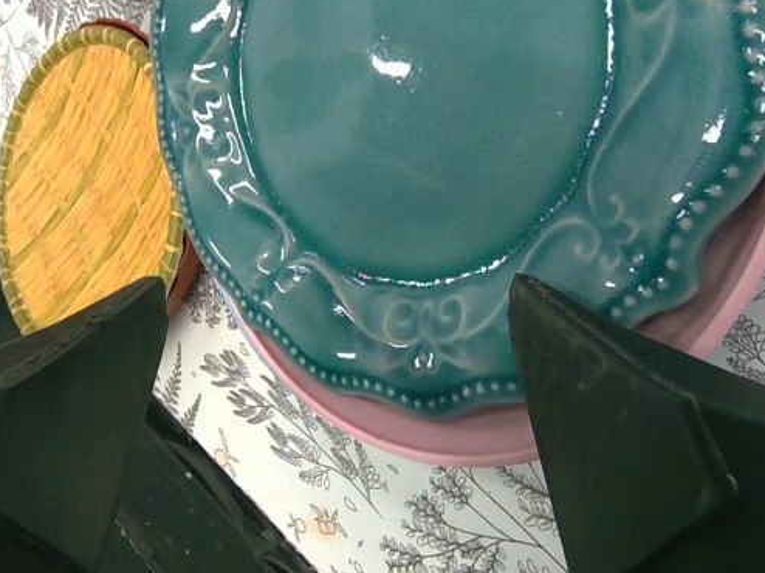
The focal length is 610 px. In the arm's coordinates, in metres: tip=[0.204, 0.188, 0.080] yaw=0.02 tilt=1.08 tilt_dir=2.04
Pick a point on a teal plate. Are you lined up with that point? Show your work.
Teal plate: pixel (457, 61)
Going straight down, the gripper lands at: (428, 280)
Error right in the picture: about 0.015 m
Error up in the picture: about 0.062 m
Picture right, in the arm's axes = (cos(yaw), sin(yaw)) = (cos(0.02), sin(0.02)) = (1.000, 0.020)
Picture up, in the arm's axes = (-sin(yaw), cos(yaw)) = (-0.020, 1.000)
Move = error right * picture right + error up * picture up = 0.015 * (1.000, 0.020) + 0.062 * (-0.020, 1.000) = (0.014, 0.062) m
New position = tip + move = (0.204, 0.188) + (0.014, 0.062) = (0.218, 0.250) m
Distance to move = sqrt(0.014^2 + 0.062^2) = 0.064 m
Lined up (within 0.02 m)? 0.064 >= 0.02, so no
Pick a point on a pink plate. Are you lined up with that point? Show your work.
Pink plate: pixel (494, 435)
Going straight down, the gripper lands at: (428, 280)
Error right in the picture: about 0.023 m
Error up in the picture: about -0.040 m
Picture right, in the arm's axes = (cos(yaw), sin(yaw)) = (cos(0.02), sin(0.02)) = (1.000, 0.020)
Picture up, in the arm's axes = (-sin(yaw), cos(yaw)) = (-0.020, 1.000)
Move = error right * picture right + error up * picture up = 0.023 * (1.000, 0.020) + (-0.040) * (-0.020, 1.000) = (0.024, -0.040) m
New position = tip + move = (0.204, 0.188) + (0.024, -0.040) = (0.228, 0.148) m
Distance to move = sqrt(0.024^2 + (-0.040)^2) = 0.047 m
Lined up (within 0.02 m)? 0.047 >= 0.02, so no
